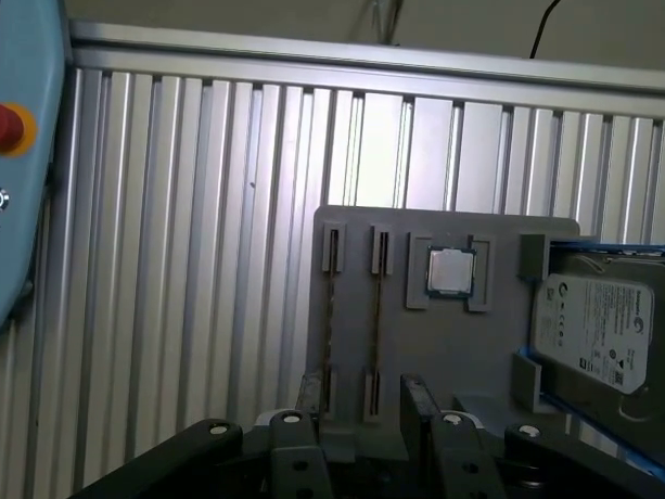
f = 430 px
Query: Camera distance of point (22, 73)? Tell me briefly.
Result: Roughly 11.6 in from the viewpoint.
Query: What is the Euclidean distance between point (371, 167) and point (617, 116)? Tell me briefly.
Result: Approximately 7.8 in.
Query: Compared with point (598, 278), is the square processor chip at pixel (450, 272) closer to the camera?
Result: No
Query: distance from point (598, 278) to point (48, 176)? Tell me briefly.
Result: About 15.0 in apart.
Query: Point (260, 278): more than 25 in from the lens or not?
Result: No
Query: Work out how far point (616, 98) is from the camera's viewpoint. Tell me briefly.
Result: Looks like 13.1 in.
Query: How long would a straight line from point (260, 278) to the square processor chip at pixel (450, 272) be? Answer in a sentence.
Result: They're about 5.7 in apart.
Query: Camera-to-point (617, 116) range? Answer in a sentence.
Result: I'd say 13.1 in.
